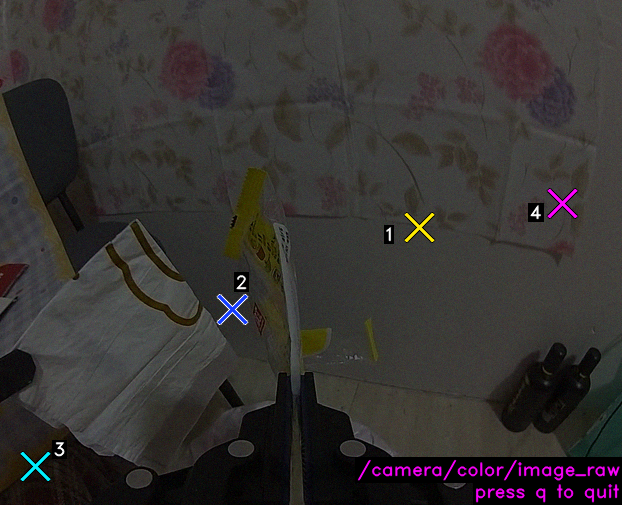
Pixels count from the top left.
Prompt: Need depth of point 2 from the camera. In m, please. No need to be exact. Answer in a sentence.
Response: The camera is separated from point 2 by 0.73m.

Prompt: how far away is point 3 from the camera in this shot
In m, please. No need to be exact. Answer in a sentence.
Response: The z-distance from the camera to point 3 is 0.19m.

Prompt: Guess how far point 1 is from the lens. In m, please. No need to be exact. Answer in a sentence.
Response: In this image, the depth of point 1 is roughly 0.50m.

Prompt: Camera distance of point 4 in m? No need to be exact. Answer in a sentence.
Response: Relative to the camera, point 4 sits at a depth of 0.39m.

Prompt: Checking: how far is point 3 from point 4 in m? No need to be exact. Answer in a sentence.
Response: The actual distance between point 3 and point 4 is close to 0.77m.

